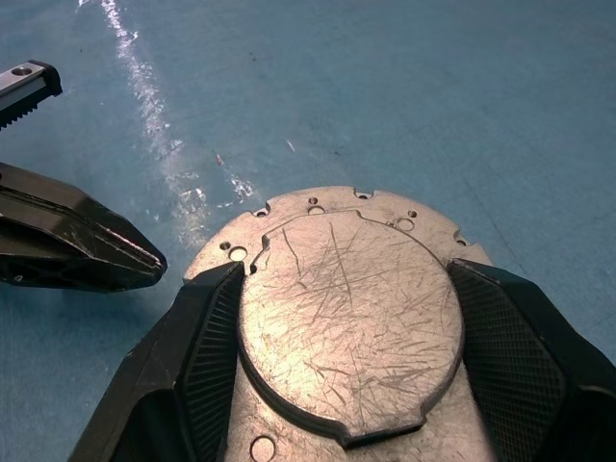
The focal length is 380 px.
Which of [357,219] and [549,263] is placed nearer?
[357,219]

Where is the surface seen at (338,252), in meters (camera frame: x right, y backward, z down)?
(0.009, -0.103, 0.006)

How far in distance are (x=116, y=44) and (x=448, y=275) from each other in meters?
0.255

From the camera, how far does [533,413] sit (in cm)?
6.6

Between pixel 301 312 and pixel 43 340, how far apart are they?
10.4 centimetres

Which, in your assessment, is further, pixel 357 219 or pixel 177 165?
pixel 177 165

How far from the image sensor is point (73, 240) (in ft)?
0.348

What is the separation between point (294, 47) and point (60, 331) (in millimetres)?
210

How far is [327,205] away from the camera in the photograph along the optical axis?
0.120 m

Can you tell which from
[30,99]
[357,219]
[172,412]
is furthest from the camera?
[30,99]

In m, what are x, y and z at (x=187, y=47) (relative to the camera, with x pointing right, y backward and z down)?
(-0.076, -0.246, -0.120)

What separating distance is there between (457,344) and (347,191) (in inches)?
2.30

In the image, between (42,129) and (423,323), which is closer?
(423,323)

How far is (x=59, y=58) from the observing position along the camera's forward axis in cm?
23.5

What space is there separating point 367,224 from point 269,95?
140mm

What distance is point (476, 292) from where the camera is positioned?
0.088m

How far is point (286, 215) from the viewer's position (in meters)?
0.118

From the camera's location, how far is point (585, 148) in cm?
20.5

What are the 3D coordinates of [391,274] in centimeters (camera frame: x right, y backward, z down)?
(2.3, -9.8, 1.1)

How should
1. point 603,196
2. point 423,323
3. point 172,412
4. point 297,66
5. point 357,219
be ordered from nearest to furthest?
point 172,412 → point 423,323 → point 357,219 → point 603,196 → point 297,66

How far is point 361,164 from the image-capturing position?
191mm

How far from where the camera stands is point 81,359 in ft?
0.430

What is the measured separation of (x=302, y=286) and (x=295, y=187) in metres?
0.091
